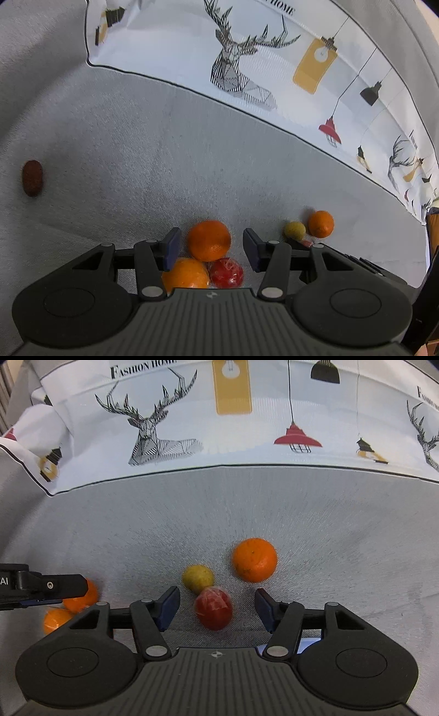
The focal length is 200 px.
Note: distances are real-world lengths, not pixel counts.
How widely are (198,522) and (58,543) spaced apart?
8.10 inches

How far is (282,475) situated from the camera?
24.7 cm

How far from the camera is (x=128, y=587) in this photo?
0.615 ft

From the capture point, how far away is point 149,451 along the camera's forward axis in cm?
30.8

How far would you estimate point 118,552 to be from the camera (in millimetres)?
210

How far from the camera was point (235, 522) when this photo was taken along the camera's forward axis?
0.216 metres

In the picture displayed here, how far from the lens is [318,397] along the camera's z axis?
261 mm

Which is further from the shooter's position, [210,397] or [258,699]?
[210,397]

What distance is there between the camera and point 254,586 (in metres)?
0.177

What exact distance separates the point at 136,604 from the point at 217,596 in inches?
2.96

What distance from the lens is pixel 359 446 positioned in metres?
0.271

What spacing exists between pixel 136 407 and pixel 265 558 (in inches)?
13.89

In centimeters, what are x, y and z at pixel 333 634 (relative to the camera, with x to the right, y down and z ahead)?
(4.2, 3.3, 6.0)

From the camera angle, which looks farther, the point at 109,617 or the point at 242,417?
the point at 242,417

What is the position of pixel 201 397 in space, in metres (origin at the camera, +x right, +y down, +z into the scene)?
(-0.028, -0.252, 0.289)

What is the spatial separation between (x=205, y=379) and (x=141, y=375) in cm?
11.9

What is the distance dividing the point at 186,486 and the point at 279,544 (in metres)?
0.136

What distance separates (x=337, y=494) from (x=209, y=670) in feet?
0.819

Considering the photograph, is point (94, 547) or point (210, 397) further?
point (210, 397)

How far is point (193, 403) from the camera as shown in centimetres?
29.5

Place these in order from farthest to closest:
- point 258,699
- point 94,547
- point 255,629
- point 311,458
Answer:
point 311,458 → point 94,547 → point 255,629 → point 258,699

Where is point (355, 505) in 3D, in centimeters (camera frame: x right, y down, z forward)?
(17.0, -4.7, 20.9)

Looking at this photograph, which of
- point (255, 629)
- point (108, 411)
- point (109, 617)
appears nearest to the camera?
point (109, 617)
